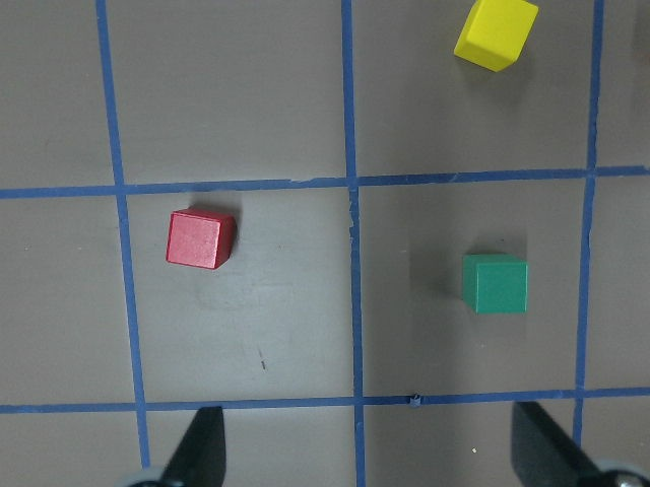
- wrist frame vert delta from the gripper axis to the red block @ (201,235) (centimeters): 3.4 up
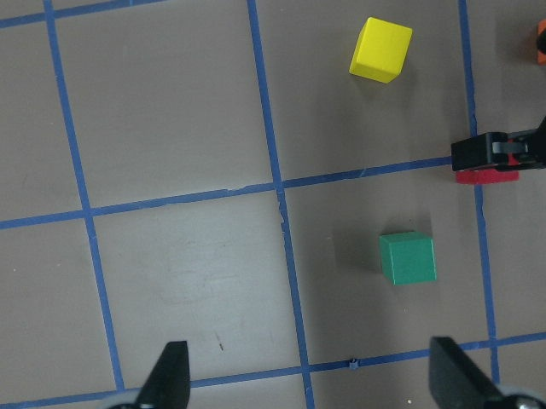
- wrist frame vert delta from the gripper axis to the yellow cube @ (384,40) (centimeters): 20.2 up
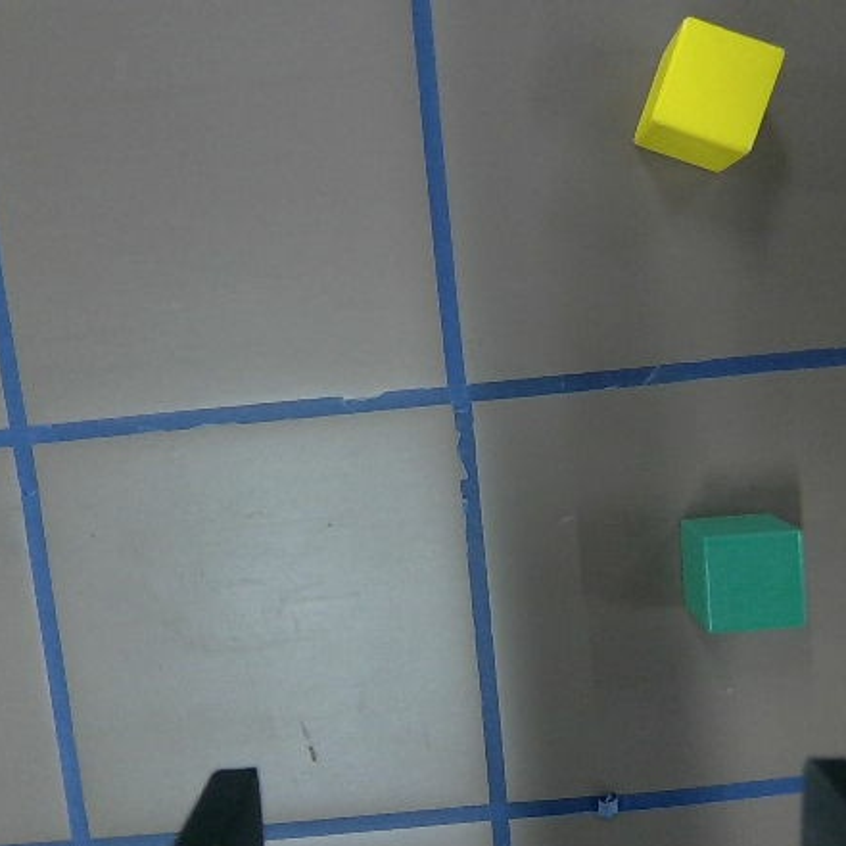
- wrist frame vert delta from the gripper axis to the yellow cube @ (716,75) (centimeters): 20.6 up
